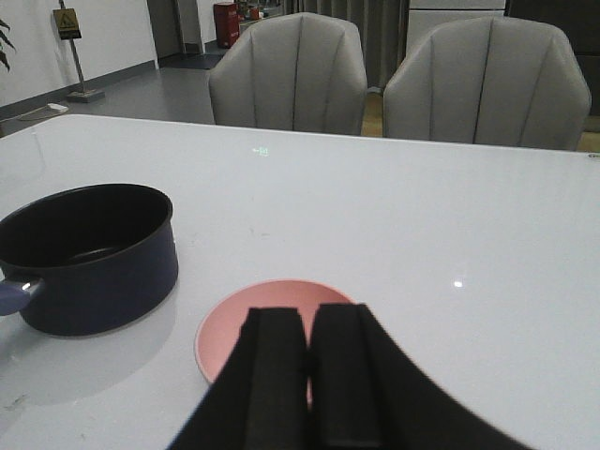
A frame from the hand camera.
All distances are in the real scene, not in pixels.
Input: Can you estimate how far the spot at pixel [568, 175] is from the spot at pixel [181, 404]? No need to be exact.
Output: 65 cm
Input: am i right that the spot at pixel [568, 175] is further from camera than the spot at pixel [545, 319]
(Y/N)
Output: Y
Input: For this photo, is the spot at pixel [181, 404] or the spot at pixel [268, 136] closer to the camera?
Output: the spot at pixel [181, 404]
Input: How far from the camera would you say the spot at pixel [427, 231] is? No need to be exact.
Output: 59 cm
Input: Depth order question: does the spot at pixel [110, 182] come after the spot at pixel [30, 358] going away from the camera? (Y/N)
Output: Y
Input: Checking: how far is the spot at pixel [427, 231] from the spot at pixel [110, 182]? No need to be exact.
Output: 51 cm
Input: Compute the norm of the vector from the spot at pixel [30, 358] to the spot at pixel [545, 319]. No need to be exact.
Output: 48 cm
